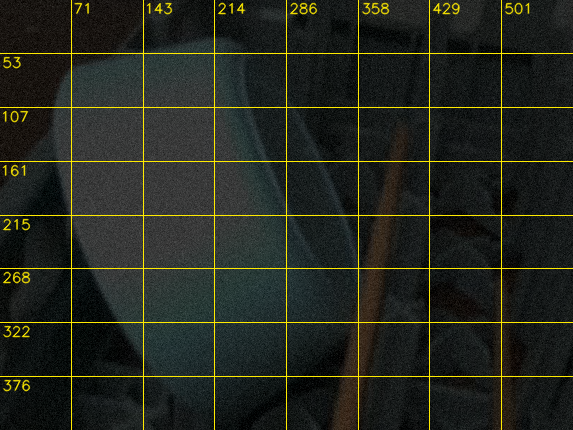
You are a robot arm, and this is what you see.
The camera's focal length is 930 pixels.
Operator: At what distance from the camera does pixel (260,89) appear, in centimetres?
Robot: 27.7cm
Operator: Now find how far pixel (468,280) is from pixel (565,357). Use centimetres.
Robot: 8.7cm
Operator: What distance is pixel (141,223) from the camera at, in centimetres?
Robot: 23.3cm
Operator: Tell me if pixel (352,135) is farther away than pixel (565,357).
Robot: yes
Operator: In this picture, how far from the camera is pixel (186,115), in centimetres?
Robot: 24.4cm
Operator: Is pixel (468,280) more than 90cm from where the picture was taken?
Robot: no
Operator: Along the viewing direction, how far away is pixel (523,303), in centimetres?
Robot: 35.7cm
